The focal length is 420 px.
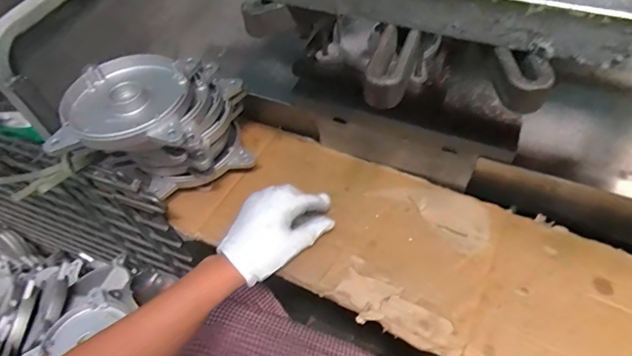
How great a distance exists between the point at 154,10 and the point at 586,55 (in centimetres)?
55.6

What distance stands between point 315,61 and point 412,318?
1.097ft

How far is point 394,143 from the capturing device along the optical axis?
0.550m

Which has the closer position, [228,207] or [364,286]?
[364,286]

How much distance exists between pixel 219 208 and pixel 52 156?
210 millimetres

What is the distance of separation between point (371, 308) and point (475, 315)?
0.109m

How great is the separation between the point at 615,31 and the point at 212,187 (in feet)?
1.535

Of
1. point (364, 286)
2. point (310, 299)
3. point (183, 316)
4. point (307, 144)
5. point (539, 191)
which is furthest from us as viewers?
point (310, 299)

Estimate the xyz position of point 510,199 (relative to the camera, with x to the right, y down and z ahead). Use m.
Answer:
(0.255, 0.028, 0.548)

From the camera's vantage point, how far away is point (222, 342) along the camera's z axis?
1.967 feet

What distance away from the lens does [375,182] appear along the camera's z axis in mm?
561

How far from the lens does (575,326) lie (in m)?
0.437

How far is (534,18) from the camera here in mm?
291

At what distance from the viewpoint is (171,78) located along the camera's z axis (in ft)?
1.631

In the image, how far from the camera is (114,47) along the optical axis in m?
0.583

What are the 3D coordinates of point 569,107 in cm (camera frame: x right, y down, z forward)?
(32.8, -9.2, 54.3)

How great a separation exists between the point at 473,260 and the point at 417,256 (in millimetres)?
65

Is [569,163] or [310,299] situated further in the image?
[310,299]

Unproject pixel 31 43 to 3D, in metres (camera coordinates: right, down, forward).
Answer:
(-0.328, -0.155, 0.483)

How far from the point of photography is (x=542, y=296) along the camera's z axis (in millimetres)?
457

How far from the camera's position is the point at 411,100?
520mm

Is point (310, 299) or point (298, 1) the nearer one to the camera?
point (298, 1)

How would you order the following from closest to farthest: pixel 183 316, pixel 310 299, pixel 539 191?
pixel 183 316, pixel 539 191, pixel 310 299
